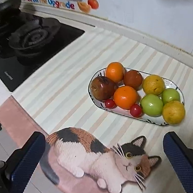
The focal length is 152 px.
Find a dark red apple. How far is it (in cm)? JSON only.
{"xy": [102, 88], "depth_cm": 38.5}
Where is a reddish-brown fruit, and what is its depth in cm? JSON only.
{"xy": [133, 79], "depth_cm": 40.7}
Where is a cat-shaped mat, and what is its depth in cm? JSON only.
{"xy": [100, 156], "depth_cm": 34.6}
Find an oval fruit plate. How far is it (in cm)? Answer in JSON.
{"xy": [171, 84], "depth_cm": 43.1}
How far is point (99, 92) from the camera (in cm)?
39.0
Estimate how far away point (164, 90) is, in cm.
38.7
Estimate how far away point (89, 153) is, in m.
0.352
